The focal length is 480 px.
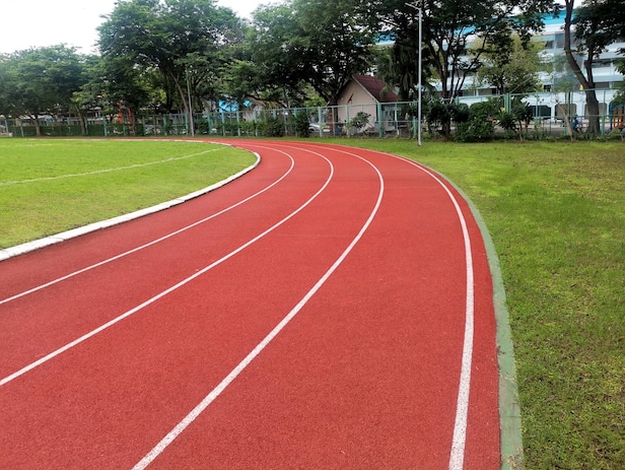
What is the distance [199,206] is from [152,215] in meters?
1.30

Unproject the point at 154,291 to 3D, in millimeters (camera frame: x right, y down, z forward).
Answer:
(-2035, 733, 6168)

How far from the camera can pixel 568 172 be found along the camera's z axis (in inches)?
568

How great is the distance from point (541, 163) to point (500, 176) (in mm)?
3294

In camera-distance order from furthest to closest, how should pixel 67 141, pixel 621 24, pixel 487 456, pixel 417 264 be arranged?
pixel 67 141
pixel 621 24
pixel 417 264
pixel 487 456

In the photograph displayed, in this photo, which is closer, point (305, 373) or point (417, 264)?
point (305, 373)

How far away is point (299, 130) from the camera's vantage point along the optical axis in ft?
124

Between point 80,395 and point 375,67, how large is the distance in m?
39.6

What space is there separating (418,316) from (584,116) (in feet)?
79.1

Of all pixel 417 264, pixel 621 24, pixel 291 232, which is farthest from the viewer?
pixel 621 24

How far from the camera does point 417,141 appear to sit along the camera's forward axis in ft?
90.1

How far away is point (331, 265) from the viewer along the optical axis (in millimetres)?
7007

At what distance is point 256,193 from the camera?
13.7m

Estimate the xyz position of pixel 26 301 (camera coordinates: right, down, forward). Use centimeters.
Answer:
(-356, 83, 596)

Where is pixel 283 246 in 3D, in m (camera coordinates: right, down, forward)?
(-0.49, 0.19, 8.11)

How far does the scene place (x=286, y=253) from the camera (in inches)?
303

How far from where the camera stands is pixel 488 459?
303cm

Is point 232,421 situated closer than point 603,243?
Yes

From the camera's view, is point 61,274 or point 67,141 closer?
point 61,274

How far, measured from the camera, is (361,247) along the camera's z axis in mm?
7897

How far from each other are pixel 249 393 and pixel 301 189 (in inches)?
416

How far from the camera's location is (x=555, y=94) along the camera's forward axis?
2484cm

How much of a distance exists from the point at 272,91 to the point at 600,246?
131 feet
